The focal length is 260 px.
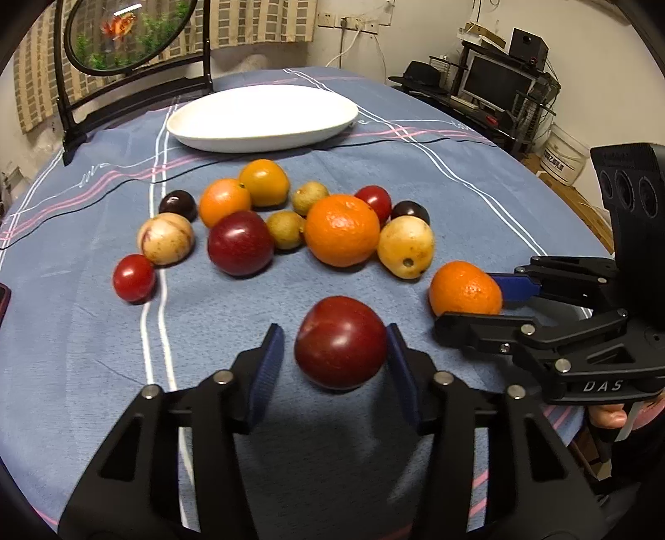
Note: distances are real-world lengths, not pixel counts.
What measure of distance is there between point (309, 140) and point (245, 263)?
161mm

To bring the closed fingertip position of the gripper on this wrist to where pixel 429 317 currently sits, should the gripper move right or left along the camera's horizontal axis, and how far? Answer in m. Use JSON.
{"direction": "right", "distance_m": 0.059}

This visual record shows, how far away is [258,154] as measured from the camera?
23.9 cm

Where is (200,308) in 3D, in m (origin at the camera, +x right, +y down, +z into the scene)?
(-0.075, 0.025, 0.130)

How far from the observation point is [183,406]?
0.064m

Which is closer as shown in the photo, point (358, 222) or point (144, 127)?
point (358, 222)

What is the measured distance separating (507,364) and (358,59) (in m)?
1.438

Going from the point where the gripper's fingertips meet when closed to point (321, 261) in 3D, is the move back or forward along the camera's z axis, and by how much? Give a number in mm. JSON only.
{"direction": "forward", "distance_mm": 32}

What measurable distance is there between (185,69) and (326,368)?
1.256m

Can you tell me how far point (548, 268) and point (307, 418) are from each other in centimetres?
16.9

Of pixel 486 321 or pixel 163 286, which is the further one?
pixel 163 286

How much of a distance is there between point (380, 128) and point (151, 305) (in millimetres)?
332

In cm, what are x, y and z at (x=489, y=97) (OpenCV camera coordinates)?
(89.9, -94.7, 102.0)

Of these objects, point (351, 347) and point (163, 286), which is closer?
point (351, 347)

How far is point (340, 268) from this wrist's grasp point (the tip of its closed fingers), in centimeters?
4.4

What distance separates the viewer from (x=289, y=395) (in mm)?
107

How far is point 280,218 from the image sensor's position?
0.502ft

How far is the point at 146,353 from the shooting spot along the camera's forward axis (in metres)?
0.107

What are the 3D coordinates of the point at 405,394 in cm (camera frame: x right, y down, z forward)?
(2.6, 4.7, 8.0)

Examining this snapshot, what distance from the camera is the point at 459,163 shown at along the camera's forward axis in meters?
0.282

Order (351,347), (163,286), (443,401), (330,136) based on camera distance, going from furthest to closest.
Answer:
(330,136)
(163,286)
(351,347)
(443,401)

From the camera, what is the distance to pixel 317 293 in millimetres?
146

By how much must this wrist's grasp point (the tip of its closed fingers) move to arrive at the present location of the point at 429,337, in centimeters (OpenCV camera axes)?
(5.5, 0.7, 0.4)

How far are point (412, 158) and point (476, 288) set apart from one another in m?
0.205

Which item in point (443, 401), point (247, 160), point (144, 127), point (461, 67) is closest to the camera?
point (443, 401)

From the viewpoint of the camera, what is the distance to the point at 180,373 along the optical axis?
10.5 centimetres

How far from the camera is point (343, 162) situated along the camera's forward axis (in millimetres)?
240
